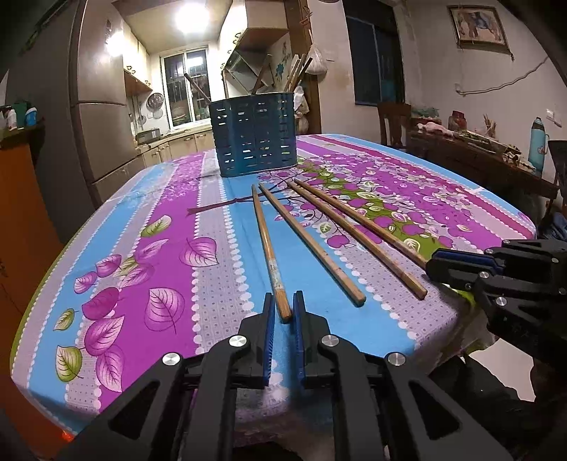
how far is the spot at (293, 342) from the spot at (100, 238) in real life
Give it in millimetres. My estimate is 310 millimetres.
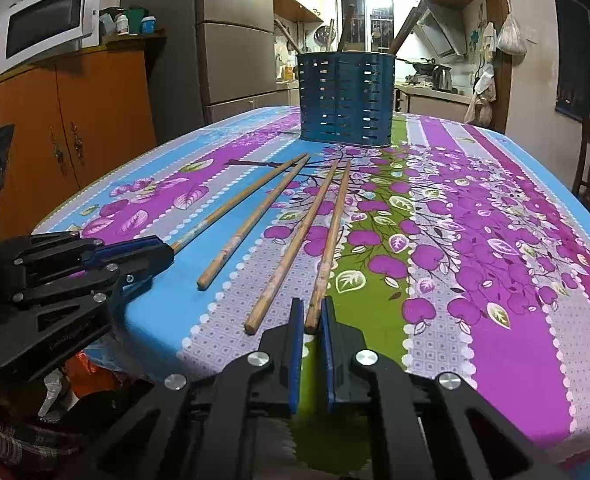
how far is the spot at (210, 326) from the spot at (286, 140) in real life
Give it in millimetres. My estimate is 348 millimetres.
